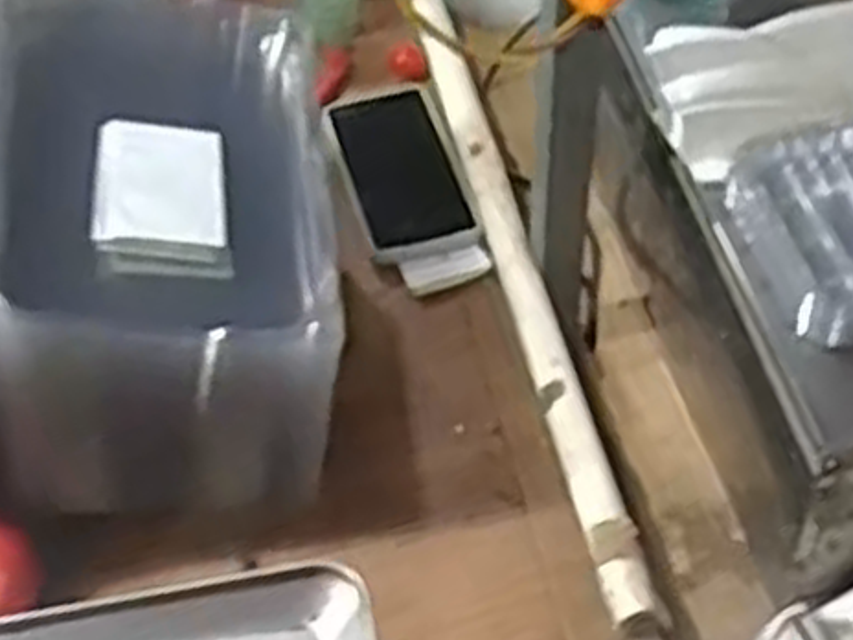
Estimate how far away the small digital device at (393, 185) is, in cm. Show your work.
Endpoints: (376, 93), (432, 248)
Physical size ≈ 11.5 cm
Apparent size = √((432 − 376)² + (248 − 93)²) = 165 px
Focal length ≈ 1340 px
Distance from the camera = focal length × physical size / apparent size = 1340 × 11.5 / 165 = 93.4 cm
